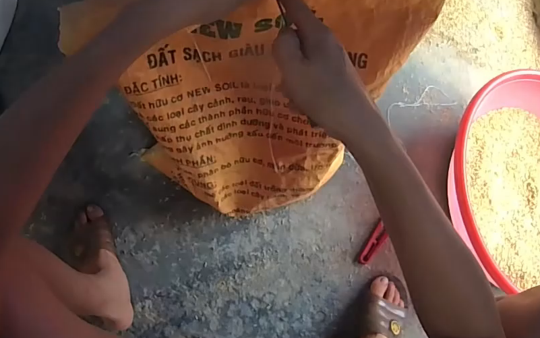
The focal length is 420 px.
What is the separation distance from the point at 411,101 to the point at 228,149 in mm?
440

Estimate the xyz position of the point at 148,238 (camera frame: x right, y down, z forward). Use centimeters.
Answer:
(-21.2, 12.1, 69.7)

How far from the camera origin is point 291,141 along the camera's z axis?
549 mm

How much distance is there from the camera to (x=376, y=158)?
294 mm

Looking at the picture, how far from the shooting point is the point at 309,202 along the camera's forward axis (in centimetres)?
73.0

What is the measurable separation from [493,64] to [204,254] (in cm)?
76.6

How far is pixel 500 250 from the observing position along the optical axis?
69.5cm

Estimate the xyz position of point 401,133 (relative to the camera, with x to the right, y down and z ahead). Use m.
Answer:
(0.261, -0.070, 0.794)

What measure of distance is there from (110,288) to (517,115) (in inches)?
33.42

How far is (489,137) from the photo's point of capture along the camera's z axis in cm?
74.6

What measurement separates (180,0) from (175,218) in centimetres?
49.8

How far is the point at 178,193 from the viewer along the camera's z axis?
721 millimetres

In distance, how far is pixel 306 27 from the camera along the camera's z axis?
31.1 cm

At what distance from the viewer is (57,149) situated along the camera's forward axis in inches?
10.45

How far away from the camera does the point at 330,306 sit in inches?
27.04

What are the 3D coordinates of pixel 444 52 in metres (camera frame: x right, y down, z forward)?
(0.396, -0.263, 0.852)
